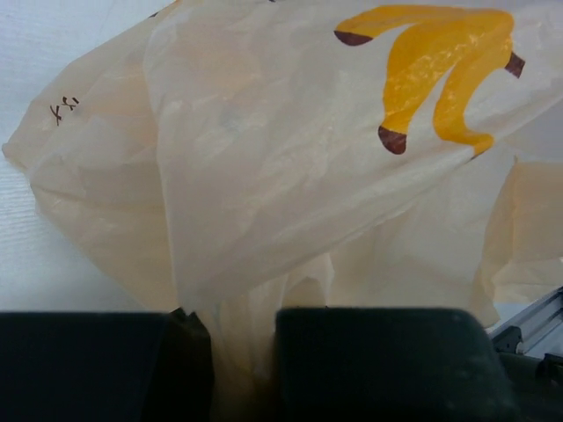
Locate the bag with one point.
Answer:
(242,343)

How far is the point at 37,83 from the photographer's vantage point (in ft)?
0.684

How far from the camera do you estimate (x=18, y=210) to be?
19.6 cm

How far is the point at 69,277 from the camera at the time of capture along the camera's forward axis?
206mm

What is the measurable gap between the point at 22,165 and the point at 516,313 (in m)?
0.645

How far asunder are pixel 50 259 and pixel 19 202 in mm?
37

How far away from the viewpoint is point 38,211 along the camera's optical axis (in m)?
0.201

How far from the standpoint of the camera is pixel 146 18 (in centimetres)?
25.0

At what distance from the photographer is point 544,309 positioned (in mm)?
596

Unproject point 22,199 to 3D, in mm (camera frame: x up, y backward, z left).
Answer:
(10, -197, 149)

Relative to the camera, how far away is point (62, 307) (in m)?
0.202

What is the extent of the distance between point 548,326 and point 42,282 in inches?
29.30

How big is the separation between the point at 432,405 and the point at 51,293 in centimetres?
22.7

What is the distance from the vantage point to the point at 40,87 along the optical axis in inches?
8.24

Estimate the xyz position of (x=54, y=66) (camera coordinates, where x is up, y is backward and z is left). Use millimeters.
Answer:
(95, -214, 142)
